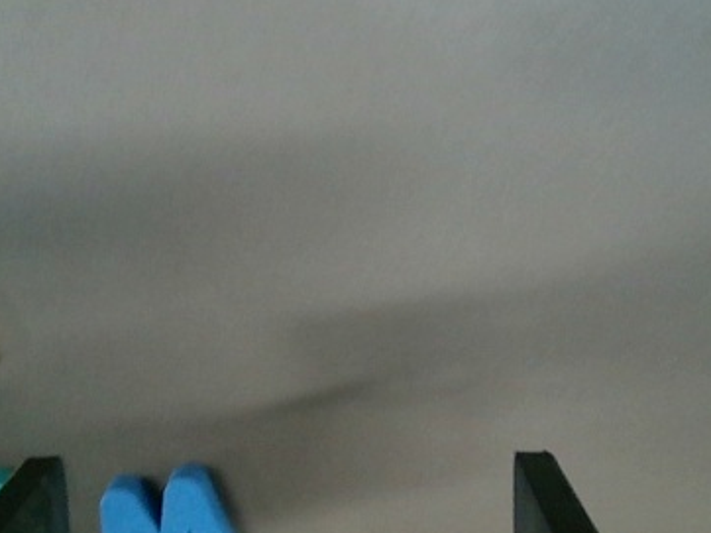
Depth comparison of the spot at pixel (x=440, y=463) and the spot at pixel (x=488, y=81): the farther is the spot at pixel (x=440, y=463).
The spot at pixel (x=38, y=514) and the spot at pixel (x=232, y=532) differ in depth, and the closer of them is the spot at pixel (x=38, y=514).
The spot at pixel (x=586, y=67) is at a depth of 20 cm.
